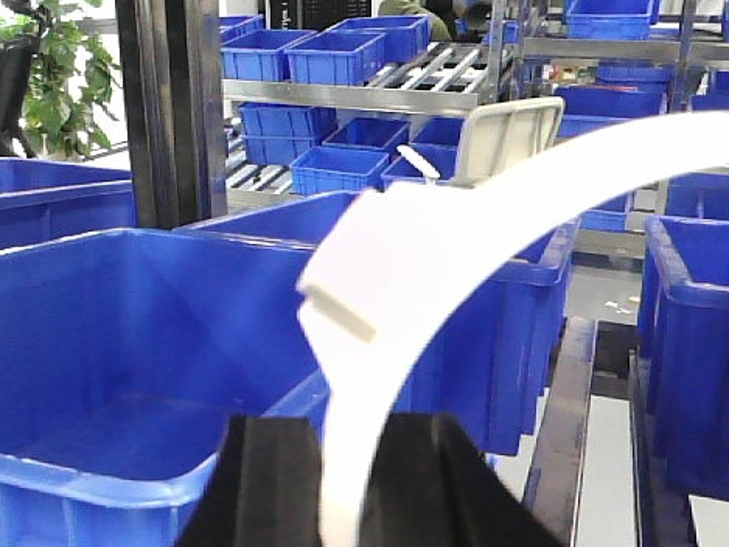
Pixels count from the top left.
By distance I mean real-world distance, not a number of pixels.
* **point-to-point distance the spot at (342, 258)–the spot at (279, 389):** 22.8 inches.
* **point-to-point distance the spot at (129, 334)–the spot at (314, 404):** 14.5 inches.
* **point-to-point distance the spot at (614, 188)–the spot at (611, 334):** 38.0 inches.
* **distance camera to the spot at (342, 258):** 4.3 inches.
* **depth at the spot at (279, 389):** 26.6 inches.
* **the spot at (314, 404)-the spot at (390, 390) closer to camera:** The spot at (390, 390).
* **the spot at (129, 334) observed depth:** 27.3 inches.
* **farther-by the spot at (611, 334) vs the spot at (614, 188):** 36.1 inches.
